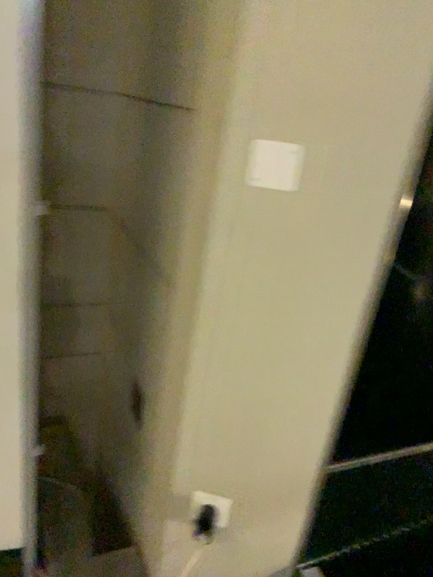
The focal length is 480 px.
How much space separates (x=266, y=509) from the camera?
117 cm

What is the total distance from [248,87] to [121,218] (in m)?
0.76

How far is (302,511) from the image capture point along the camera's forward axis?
1.21 metres

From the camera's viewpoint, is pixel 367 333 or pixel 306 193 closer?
pixel 306 193

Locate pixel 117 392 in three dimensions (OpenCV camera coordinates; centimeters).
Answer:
(-36, 40, 175)

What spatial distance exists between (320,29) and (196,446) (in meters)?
0.90

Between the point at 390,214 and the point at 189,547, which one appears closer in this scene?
the point at 390,214

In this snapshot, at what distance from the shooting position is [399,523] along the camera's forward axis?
140 cm

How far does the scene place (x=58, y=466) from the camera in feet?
5.15

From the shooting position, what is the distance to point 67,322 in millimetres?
1734

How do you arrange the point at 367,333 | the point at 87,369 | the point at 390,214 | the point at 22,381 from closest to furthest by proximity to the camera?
1. the point at 390,214
2. the point at 367,333
3. the point at 22,381
4. the point at 87,369

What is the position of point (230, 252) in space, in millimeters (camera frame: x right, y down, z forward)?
(29, -60, 959)

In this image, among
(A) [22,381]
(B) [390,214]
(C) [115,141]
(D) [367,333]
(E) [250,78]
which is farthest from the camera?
(C) [115,141]

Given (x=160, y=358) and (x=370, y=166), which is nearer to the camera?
(x=370, y=166)

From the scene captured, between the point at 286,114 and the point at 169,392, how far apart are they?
0.63m

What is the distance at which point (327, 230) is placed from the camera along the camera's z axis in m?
0.92

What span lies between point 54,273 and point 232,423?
87 centimetres

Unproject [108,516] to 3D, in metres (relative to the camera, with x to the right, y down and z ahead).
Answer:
(-0.33, 0.73, 1.49)

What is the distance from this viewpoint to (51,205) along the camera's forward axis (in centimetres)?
133

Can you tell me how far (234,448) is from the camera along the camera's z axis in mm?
1105

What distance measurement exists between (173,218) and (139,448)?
1.83ft

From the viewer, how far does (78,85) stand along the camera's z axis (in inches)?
52.8

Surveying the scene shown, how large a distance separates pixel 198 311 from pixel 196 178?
0.91 ft
